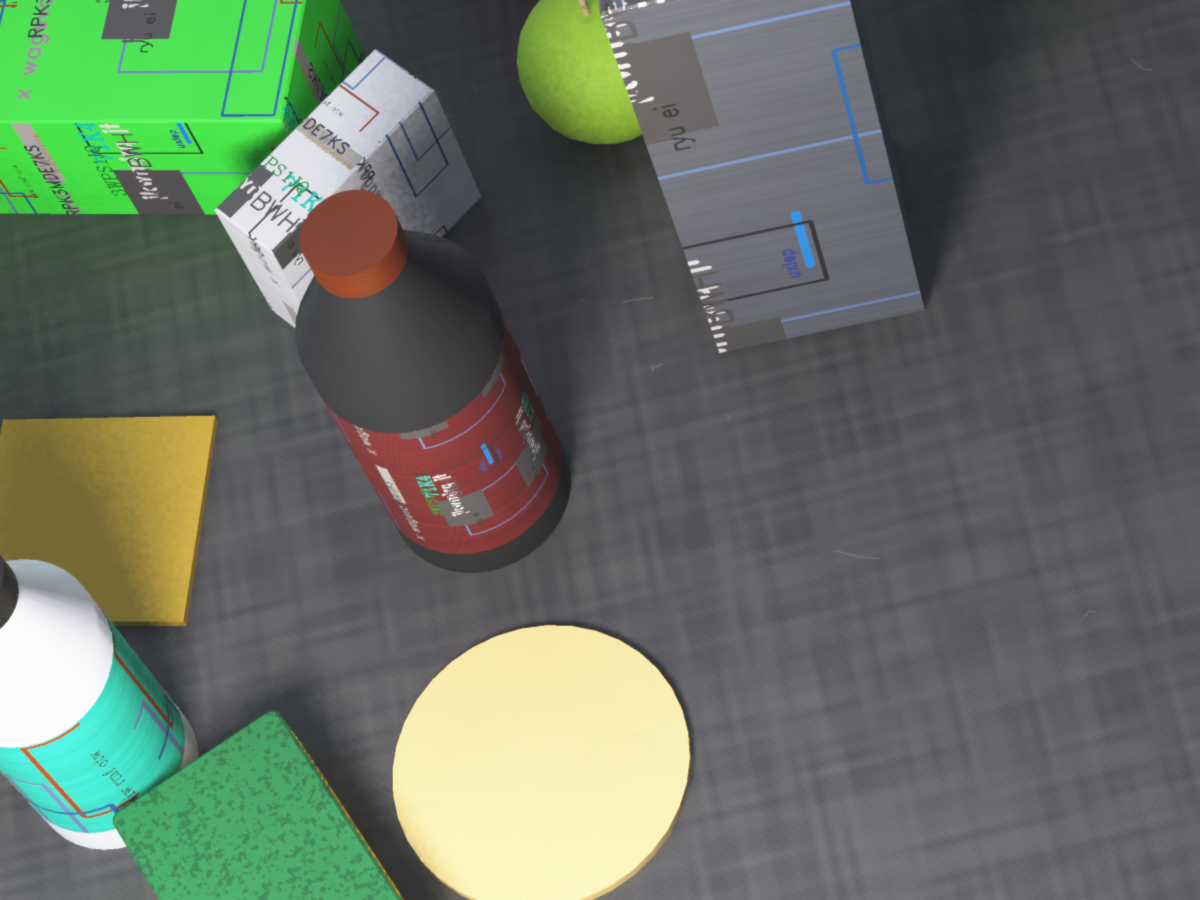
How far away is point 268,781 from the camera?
1096 mm

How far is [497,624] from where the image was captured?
1148 mm

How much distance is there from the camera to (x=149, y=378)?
122.1 centimetres

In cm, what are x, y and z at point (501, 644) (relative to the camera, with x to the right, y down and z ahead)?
(-3.3, 6.4, 114.0)

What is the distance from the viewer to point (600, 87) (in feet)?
3.883

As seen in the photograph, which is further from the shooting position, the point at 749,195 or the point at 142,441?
the point at 142,441

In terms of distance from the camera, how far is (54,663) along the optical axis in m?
1.044

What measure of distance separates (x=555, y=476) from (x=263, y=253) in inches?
4.89

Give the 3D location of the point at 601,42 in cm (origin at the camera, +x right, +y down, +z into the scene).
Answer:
(0.1, -14.0, 118.2)

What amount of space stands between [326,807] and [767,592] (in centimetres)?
16.2

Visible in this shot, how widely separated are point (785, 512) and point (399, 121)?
0.608 ft

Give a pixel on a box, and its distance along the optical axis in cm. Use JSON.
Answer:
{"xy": [345, 151], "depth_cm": 116.2}

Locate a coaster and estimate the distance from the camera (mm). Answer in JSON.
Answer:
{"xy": [542, 766], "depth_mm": 1116}

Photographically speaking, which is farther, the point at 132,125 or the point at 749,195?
the point at 132,125

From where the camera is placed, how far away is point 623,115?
1.191 metres

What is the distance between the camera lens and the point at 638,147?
48.19 inches

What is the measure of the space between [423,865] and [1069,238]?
0.304m

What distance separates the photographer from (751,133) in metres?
1.064

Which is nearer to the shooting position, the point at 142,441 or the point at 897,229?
the point at 897,229
